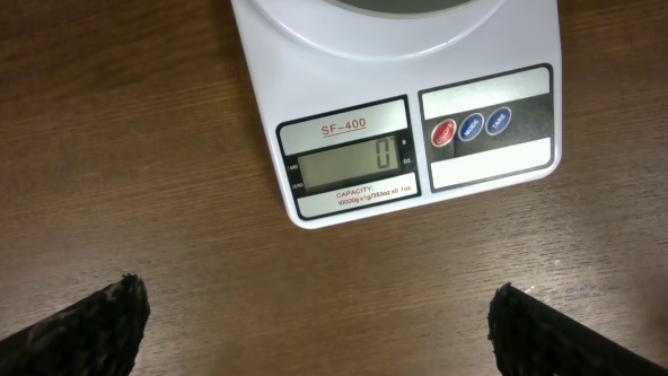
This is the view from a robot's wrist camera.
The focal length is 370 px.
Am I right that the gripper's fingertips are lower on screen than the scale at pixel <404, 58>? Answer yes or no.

yes

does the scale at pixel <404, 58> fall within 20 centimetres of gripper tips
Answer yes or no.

yes

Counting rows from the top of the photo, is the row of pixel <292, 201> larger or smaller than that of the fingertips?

smaller

